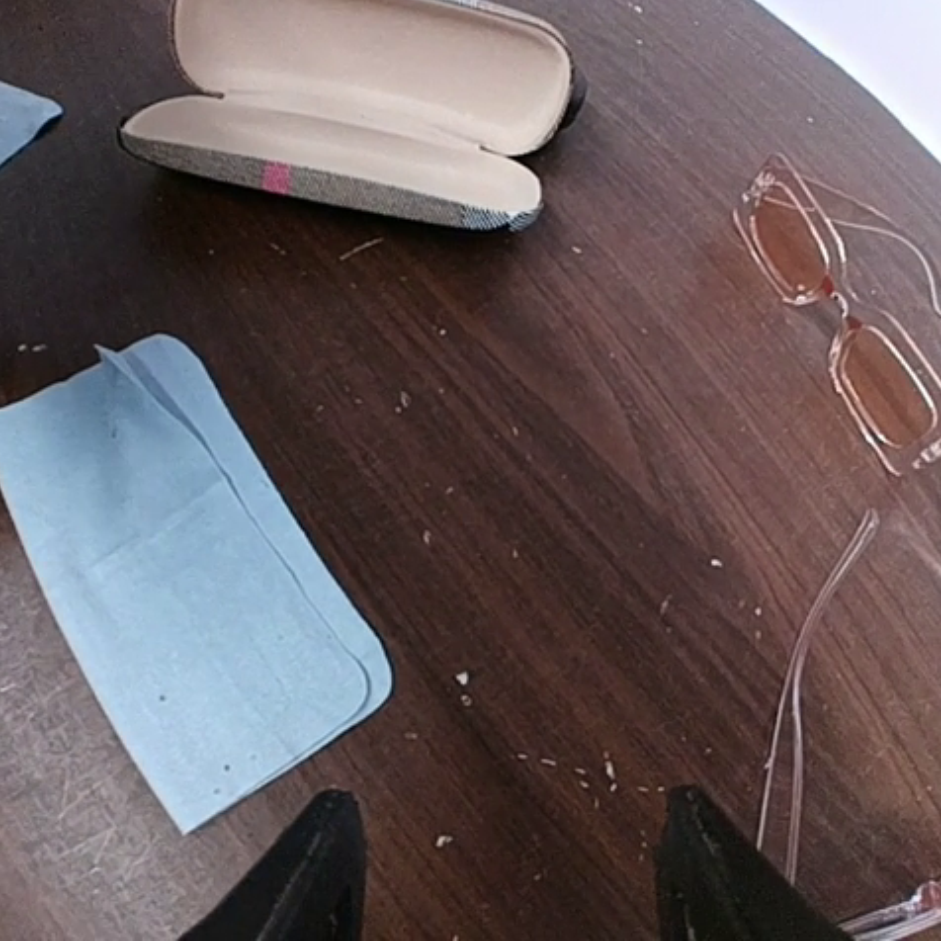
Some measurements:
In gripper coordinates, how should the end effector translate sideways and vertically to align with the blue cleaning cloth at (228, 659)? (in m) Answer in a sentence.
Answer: To center the blue cleaning cloth at (228, 659) on the tool axis, the gripper moves 0.073 m left and 0.024 m down.
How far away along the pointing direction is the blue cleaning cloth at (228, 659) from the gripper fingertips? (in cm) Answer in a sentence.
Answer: The approach depth from the fingertips to the blue cleaning cloth at (228, 659) is about 6.4 cm.
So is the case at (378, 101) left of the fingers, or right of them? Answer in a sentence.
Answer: Measured against the claw, the case at (378, 101) lies left.
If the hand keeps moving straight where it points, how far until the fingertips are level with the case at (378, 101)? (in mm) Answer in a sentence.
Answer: The remaining forward travel before the fingers are even with the case at (378, 101) is 214 mm.
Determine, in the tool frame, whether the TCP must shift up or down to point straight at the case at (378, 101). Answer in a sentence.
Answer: To aim directly at the case at (378, 101), the end effector must shift, in its own frame, up.
